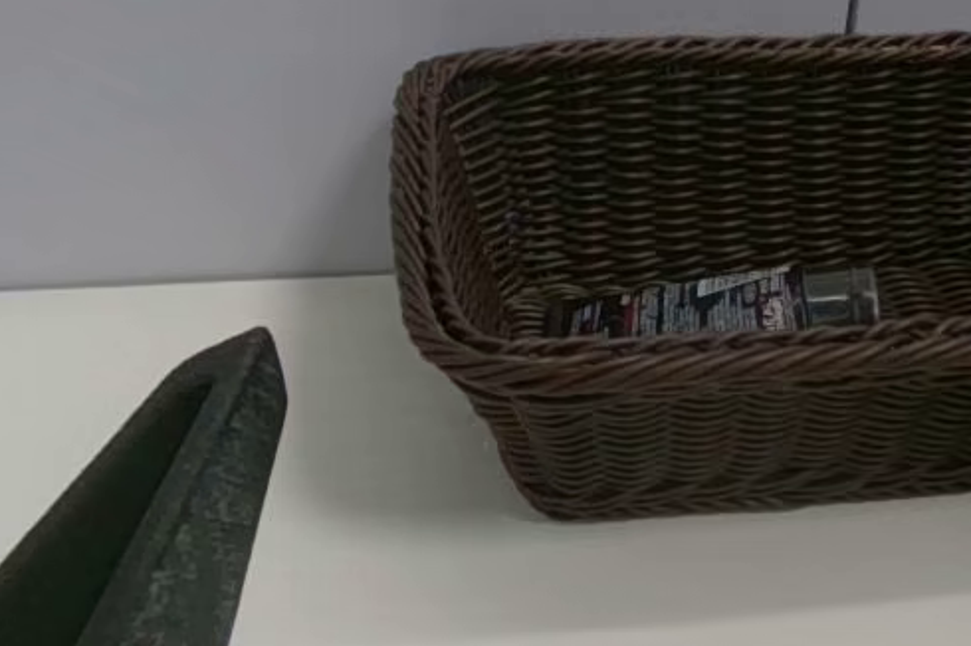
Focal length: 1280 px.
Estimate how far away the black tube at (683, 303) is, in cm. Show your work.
Actual span ~ 13.9 cm
Endpoints: (551, 310), (879, 295)
Span in pixels = sqrt((879 - 551)**2 + (310 - 295)**2) = 328 px
Depth = focal length * actual span / span in pixels = 1280 * 13.9 / 328 = 54.2 cm
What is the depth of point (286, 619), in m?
0.415
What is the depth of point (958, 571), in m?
0.439
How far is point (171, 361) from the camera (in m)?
0.515
